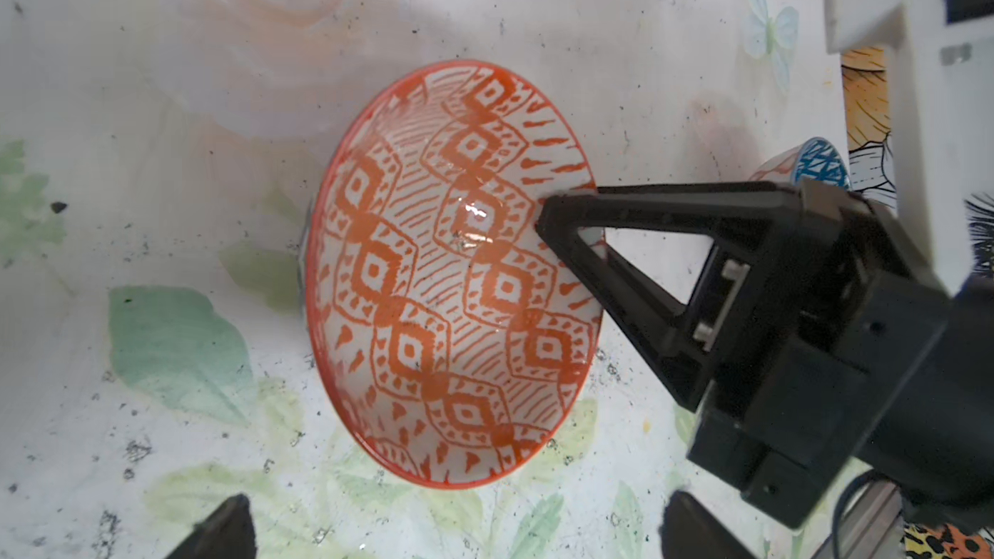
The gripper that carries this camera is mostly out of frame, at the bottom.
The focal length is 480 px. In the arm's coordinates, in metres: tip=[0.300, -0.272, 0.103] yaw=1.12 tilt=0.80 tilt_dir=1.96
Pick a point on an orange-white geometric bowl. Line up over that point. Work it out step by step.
Orange-white geometric bowl: pixel (452, 321)
Spot straight below the gripper: (307, 429)
Error right in the image ≈ 0.046 m
Error up in the image ≈ 0.034 m
Image right, in the arm's axes = (cos(yaw), sin(yaw)) = (cos(1.12), sin(1.12)) = (0.436, 0.900)
Image up, in the arm's axes = (-sin(yaw), cos(yaw)) = (-0.900, 0.436)
Move = error right × image right + error up × image up = 0.046 × (0.436, 0.900) + 0.034 × (-0.900, 0.436) = (-0.011, 0.056) m
Target = tip + move = (0.300, -0.272) + (-0.011, 0.056) = (0.289, -0.216) m
Length of the move = √((-0.011)² + 0.056²) = 0.057 m
Lined up to begin with (within 0.02 m)? 0.057 ≥ 0.02, so no
